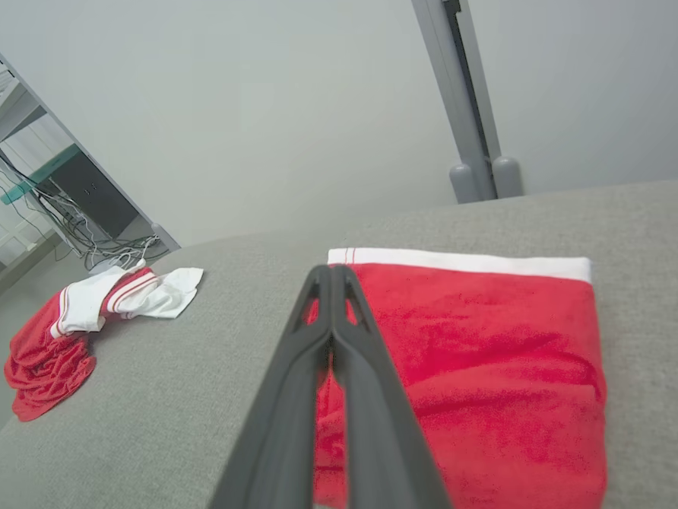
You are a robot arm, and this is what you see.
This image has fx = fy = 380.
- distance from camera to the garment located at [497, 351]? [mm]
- The garment located at [497, 351] sits about 177 millimetres away.
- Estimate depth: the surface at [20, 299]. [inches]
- Roughly 83.3 inches from the viewpoint.
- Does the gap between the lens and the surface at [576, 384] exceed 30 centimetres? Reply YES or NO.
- NO
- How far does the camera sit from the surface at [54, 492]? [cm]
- 31.0 centimetres from the camera.
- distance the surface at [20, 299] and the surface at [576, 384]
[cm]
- I get 278.8 centimetres.
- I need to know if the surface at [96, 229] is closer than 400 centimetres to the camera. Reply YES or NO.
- YES
